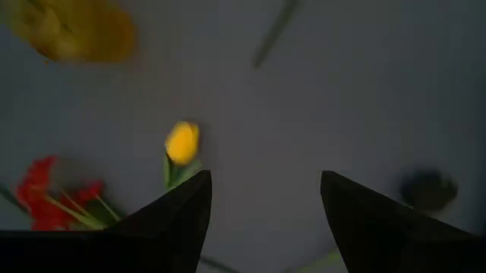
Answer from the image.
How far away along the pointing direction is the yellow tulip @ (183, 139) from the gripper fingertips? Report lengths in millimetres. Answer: 155 millimetres
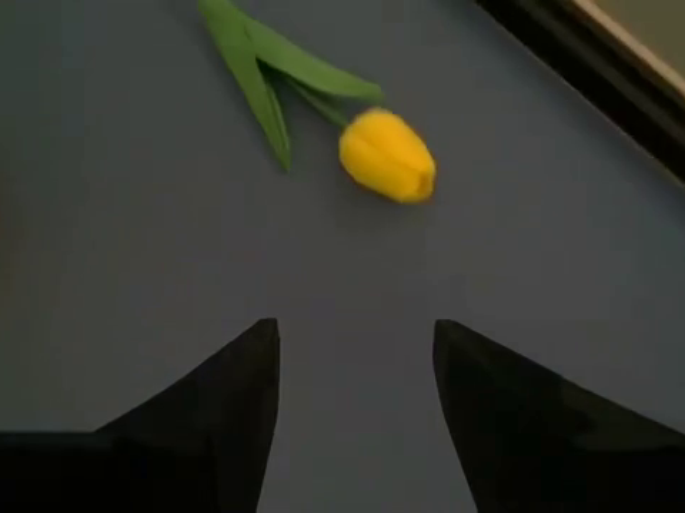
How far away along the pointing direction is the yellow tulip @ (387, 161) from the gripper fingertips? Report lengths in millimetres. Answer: 105 millimetres
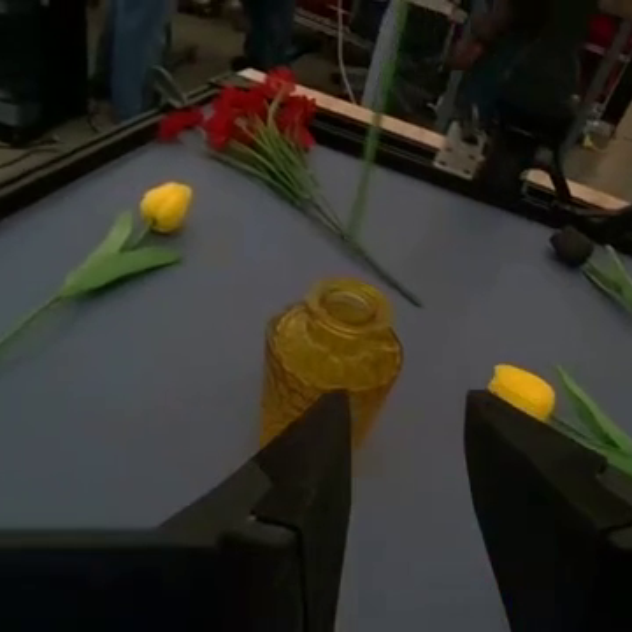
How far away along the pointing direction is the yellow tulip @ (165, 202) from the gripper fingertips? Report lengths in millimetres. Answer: 370 millimetres
